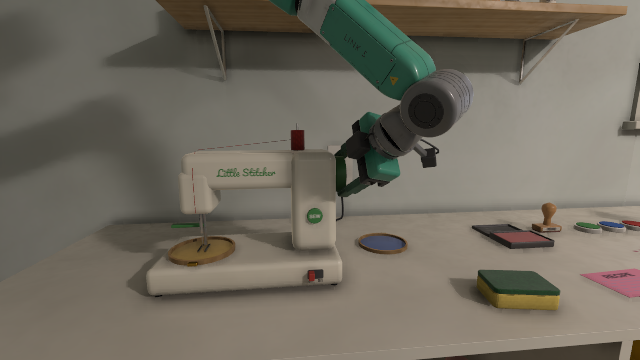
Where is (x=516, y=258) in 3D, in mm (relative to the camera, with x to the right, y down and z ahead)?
(412, 164, 609)

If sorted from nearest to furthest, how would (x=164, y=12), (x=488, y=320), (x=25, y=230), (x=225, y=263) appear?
(x=488, y=320), (x=225, y=263), (x=164, y=12), (x=25, y=230)

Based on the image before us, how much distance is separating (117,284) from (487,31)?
3.526 feet

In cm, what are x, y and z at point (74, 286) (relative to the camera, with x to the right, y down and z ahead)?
(-43.0, 18.6, 50.9)

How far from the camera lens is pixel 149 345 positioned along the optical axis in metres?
0.368

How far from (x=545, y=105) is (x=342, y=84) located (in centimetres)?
66.6

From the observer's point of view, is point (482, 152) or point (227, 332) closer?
point (227, 332)

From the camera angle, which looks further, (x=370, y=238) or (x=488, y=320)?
(x=370, y=238)

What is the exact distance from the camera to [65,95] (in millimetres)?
789

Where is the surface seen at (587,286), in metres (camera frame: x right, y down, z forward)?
(0.460, 0.183, 0.500)

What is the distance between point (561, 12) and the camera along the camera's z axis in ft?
2.270

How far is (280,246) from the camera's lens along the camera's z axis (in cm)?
55.2

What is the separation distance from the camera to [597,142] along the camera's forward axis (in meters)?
0.979

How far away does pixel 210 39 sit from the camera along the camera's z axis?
2.635 feet

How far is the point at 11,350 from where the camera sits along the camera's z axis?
0.361 meters

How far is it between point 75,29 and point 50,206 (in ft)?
1.620

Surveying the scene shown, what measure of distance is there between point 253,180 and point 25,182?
2.559 feet

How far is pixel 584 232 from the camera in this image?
0.760 meters

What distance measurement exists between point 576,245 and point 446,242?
293mm

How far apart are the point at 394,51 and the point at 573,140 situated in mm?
972

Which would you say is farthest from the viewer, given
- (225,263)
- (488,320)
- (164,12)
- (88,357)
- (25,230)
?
(25,230)

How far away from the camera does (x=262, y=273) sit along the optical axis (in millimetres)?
480
